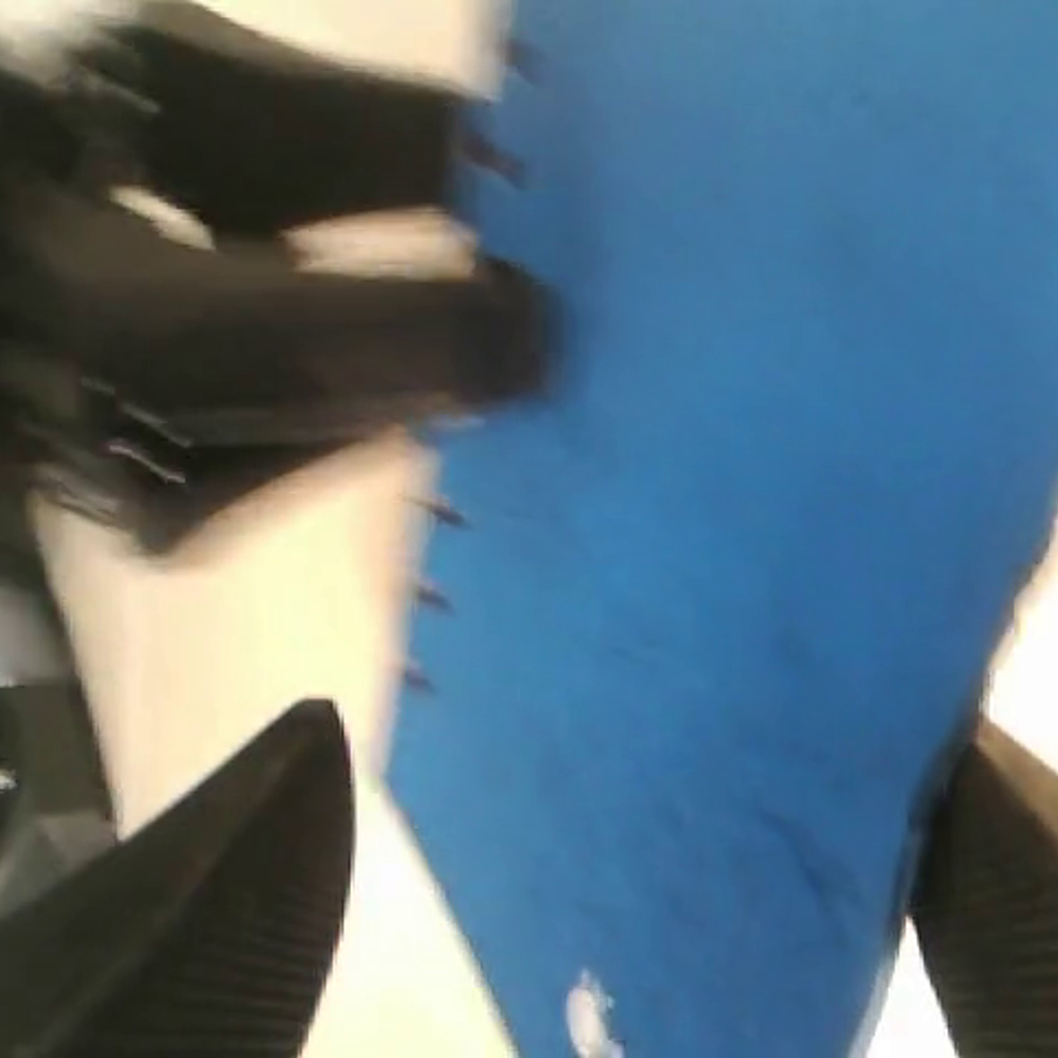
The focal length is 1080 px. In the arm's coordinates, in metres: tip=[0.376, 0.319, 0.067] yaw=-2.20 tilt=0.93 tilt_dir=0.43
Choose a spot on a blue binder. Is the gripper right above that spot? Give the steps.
Blue binder: pixel (838, 236)
Where the gripper would land: (678, 760)
Error right in the picture ≈ 0.027 m
Error up in the picture ≈ 0.055 m
Picture right, in the arm's axes = (cos(yaw), sin(yaw)) = (cos(-2.20), sin(-2.20)) = (-0.589, -0.808)
Picture up, in the arm's axes = (-sin(yaw), cos(yaw)) = (0.808, -0.589)
Move = error right × picture right + error up × picture up = 0.027 × (-0.589, -0.808) + 0.055 × (0.808, -0.589) = (0.029, -0.054) m
Target = tip + move = (0.376, 0.319) + (0.029, -0.054) = (0.405, 0.265) m
Length of the move = √(0.029² + (-0.054)²) = 0.061 m
Lined up (within 0.02 m)? 0.061 ≥ 0.02, so no
